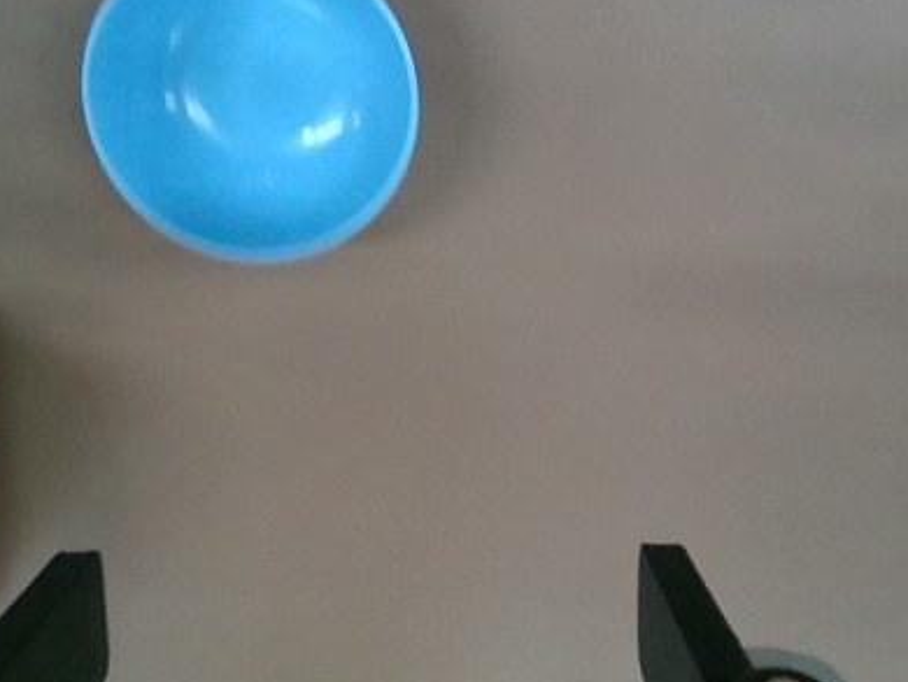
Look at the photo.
Operator: Advance the TCP 20 cm along its approach direction: would it remain short of the blue bowl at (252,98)?
Robot: yes
Operator: how much sideways and how much vertical for the gripper to target the blue bowl
Robot: left by 7.2 cm, then up by 9.7 cm
